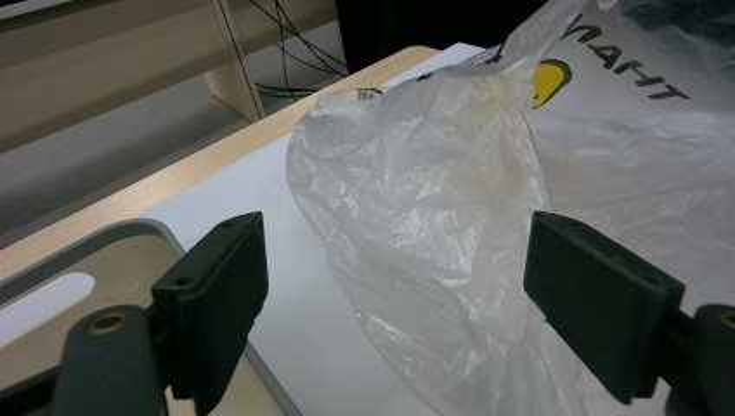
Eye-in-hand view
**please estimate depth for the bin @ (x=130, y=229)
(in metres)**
0.236m

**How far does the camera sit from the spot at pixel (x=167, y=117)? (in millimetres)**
2087mm

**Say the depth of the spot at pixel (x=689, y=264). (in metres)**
0.263m

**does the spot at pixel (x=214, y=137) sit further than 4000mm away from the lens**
No

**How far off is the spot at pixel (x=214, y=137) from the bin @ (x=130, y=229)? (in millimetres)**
1771mm

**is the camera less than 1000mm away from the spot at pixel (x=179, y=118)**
No

